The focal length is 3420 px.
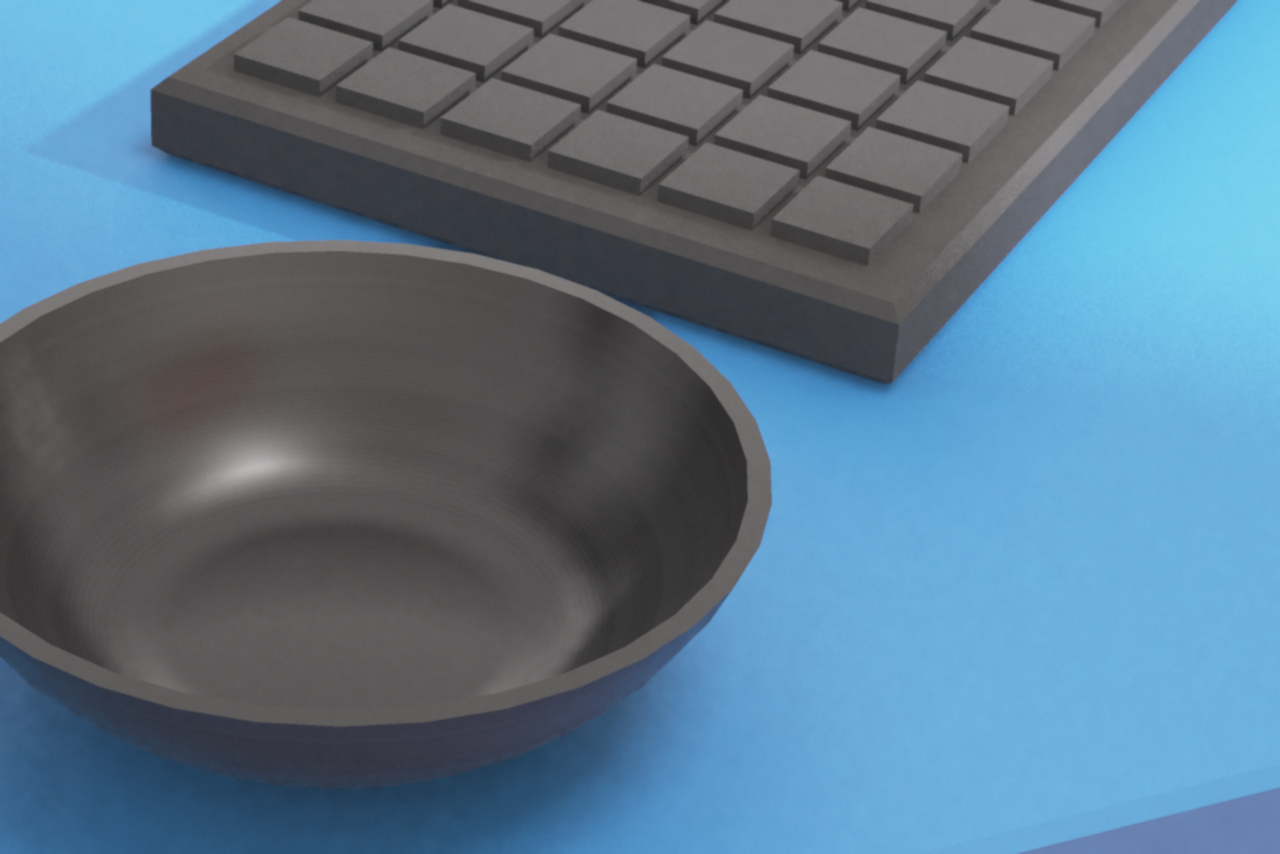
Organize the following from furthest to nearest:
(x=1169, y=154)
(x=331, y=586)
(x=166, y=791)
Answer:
(x=1169, y=154), (x=331, y=586), (x=166, y=791)

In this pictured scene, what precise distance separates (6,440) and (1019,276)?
0.170 metres

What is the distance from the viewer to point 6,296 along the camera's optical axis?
20.05 inches

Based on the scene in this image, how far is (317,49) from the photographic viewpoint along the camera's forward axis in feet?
1.790

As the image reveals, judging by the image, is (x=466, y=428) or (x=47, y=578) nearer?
(x=47, y=578)

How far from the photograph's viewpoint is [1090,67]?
564 mm

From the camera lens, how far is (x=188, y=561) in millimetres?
449

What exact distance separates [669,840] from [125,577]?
0.083 metres

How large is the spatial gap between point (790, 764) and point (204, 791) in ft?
0.238

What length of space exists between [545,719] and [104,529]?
0.084 m

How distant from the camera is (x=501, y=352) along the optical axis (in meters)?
0.466

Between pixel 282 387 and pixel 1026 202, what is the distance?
0.132 m

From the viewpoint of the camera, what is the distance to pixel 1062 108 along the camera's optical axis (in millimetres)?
551

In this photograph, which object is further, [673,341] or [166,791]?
[673,341]

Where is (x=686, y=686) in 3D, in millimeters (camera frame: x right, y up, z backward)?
(6, -33, -439)

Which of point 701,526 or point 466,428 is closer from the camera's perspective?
point 701,526

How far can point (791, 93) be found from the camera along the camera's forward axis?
1.781ft

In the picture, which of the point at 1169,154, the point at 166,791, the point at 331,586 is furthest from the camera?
the point at 1169,154

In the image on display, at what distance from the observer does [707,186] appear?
0.516 meters

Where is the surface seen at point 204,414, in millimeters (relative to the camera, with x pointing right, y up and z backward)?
(-59, 2, -462)

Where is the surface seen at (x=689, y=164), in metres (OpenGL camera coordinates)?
(0.008, 0.040, -0.521)

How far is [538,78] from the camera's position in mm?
542

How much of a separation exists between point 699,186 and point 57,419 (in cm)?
11.4
